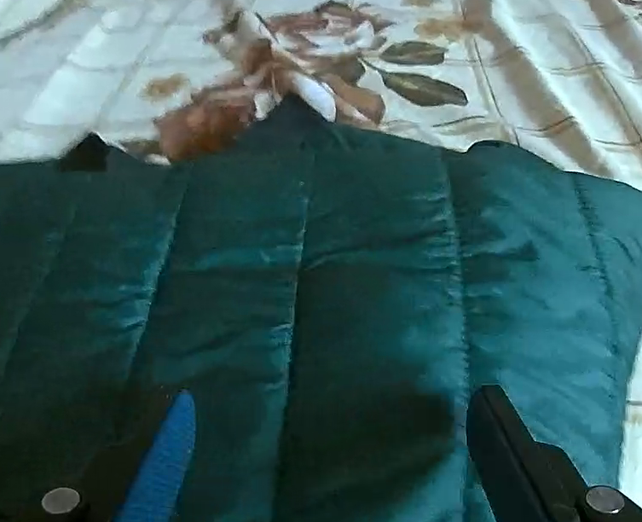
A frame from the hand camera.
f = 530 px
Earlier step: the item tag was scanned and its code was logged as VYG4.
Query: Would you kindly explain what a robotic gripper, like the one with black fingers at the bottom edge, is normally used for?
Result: It is used for grasping and moving objects.
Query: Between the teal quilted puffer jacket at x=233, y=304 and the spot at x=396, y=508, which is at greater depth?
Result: The teal quilted puffer jacket at x=233, y=304.
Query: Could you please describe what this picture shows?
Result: A teal quilted padded item lies on a pale fabric with a floral print, with the dark fingers of a gripper, one with a blue surface, visible at the bottom.
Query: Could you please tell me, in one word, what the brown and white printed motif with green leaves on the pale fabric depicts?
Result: Flower
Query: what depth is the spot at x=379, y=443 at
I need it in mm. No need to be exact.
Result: 143 millimeters.
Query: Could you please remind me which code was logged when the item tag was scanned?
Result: The code was VYG4.
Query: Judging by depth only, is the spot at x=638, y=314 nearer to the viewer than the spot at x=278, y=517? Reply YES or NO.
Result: NO.
